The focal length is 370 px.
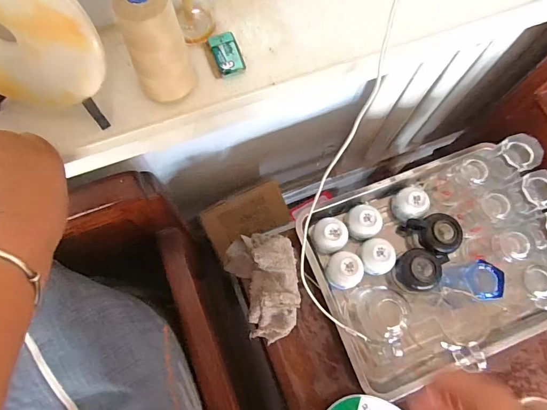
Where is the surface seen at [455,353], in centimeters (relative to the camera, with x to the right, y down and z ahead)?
(28.8, 23.5, 59.8)

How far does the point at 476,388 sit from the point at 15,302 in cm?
39.9

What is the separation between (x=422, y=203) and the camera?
0.665 metres

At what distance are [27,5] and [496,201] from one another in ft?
2.184

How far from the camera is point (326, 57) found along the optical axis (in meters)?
0.400

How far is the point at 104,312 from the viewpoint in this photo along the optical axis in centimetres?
43.8

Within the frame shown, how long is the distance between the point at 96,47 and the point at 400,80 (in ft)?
1.844

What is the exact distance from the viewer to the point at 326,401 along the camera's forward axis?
59.7 cm

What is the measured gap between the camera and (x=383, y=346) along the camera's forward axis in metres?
0.617

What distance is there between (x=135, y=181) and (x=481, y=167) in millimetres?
547

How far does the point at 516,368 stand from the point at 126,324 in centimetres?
62.6

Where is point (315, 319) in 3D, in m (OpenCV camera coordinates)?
(0.071, 0.194, 0.633)

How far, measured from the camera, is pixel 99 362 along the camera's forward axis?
41.7cm

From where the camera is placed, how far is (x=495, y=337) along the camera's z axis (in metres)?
0.648

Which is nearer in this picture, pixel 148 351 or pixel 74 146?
pixel 74 146

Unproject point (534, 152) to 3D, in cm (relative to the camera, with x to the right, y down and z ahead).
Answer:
(41.7, -8.3, 60.5)

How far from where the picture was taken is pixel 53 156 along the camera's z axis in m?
0.336

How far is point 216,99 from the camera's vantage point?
1.266ft

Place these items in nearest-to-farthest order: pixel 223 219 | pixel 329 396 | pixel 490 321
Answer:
1. pixel 329 396
2. pixel 490 321
3. pixel 223 219

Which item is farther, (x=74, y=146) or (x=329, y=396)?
(x=329, y=396)

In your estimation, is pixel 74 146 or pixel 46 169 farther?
pixel 74 146

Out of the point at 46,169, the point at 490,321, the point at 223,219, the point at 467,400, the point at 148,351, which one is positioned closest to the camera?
the point at 46,169

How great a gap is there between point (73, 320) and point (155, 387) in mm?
120
